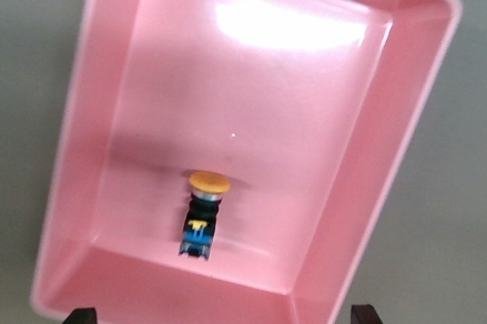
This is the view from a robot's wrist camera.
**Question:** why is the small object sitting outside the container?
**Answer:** it's actually inside the container, not outside it.

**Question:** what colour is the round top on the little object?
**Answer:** yellow-orange

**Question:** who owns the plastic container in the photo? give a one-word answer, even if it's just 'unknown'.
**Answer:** unknown

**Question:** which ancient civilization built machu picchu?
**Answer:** the inca

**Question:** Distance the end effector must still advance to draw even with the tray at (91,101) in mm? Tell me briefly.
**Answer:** 187 millimeters from the fingertips.

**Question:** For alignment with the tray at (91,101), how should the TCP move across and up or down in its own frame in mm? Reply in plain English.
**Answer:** 115 millimeters to the left and 83 millimeters up to line up with the tray at (91,101).

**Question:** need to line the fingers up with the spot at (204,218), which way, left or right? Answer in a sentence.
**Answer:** I'd say left.

